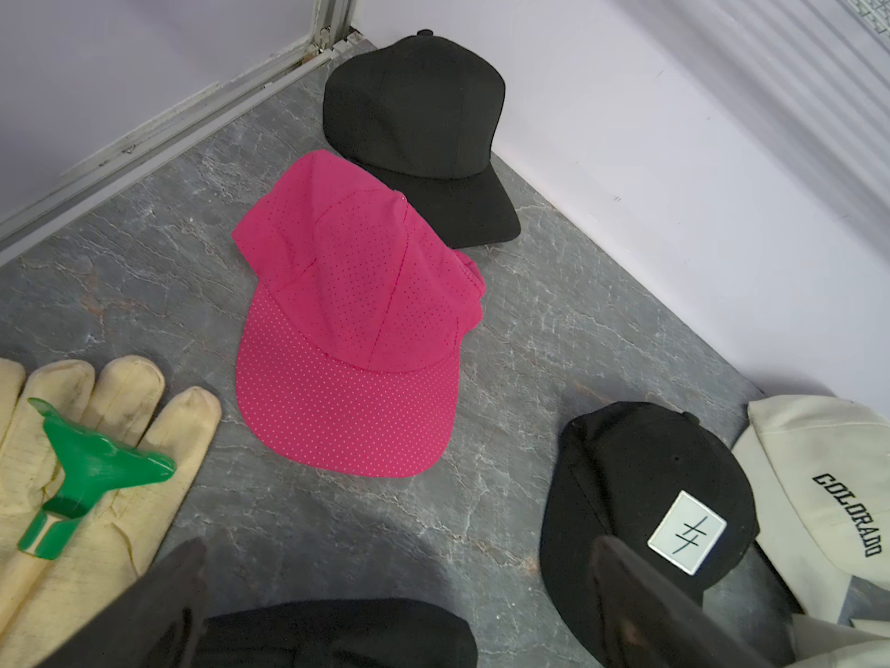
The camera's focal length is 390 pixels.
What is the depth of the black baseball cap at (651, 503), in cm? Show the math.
True size ≈ 19.3 cm
Edges: (539, 563), (735, 460)
Size in the image = √((735 - 539)² + (563 - 460)²) = 221 px
Distance from the camera = focal length × true size / size in the image = 390 × 19.3 / 221 = 34.1 cm
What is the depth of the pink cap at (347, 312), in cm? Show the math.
True size ≈ 20.0 cm
Edges: (308, 464), (381, 182)
Size in the image = √((381 - 308)² + (464 - 182)²) = 291 px
Distance from the camera = focal length × true size / size in the image = 390 × 20.0 / 291 = 26.8 cm
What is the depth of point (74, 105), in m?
0.285
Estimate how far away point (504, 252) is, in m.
0.424
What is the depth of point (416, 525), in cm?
28.7
